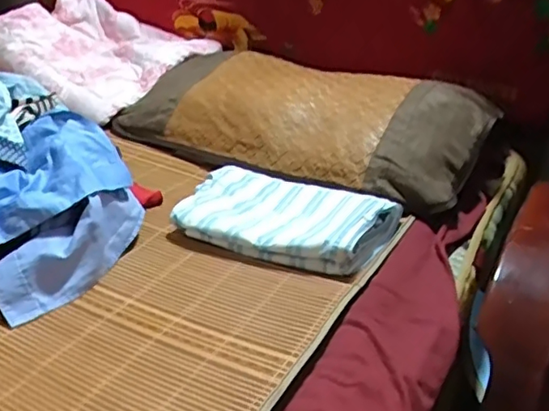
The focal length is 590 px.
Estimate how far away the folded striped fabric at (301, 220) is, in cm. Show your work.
Edges: (182, 199), (386, 243)
Actual size ≈ 29.5 cm
Size in the image = sqrt((386 - 182)^2 + (243 - 199)^2) = 209 px
Depth = focal length * actual size / size in the image = 590 * 29.5 / 209 = 83.3 cm
